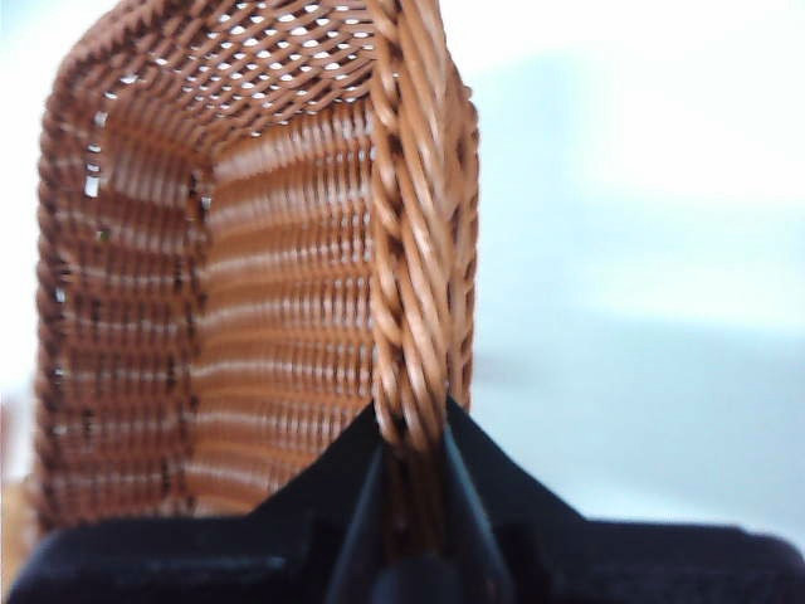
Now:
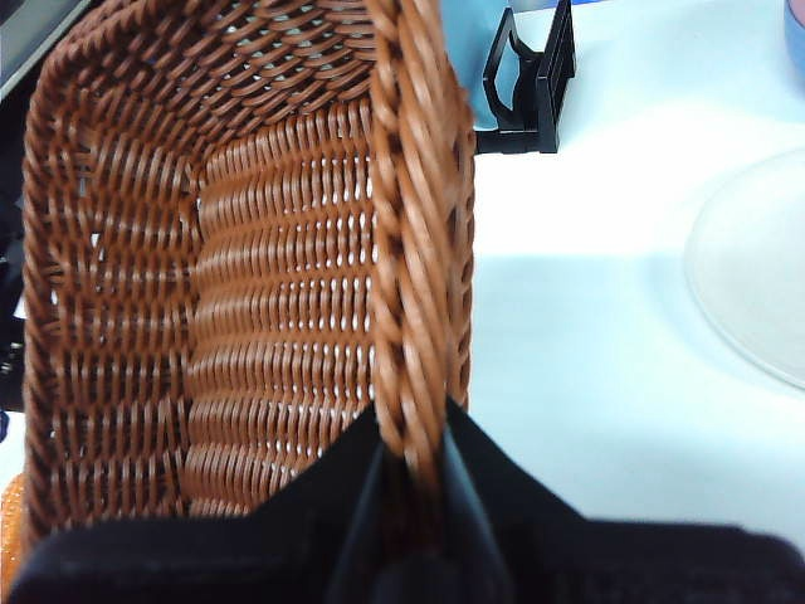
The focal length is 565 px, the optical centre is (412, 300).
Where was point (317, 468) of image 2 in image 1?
on the gripper
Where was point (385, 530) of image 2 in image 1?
on the gripper
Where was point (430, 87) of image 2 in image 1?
moved
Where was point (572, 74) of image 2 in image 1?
out of view
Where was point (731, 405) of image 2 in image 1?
out of view
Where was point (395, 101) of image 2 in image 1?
moved
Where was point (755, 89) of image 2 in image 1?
out of view
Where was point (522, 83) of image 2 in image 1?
out of view
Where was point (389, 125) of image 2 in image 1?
moved
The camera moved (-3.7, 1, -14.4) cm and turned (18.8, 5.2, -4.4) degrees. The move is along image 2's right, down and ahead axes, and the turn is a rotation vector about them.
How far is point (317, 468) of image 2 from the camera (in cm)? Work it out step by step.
Same point in image 1: it moves with the camera, so can't triangulate
Depth ≈ 9.4 cm
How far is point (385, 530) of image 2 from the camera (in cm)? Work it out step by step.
Same point in image 1: it moves with the camera, so can't triangulate
Depth ≈ 10.7 cm
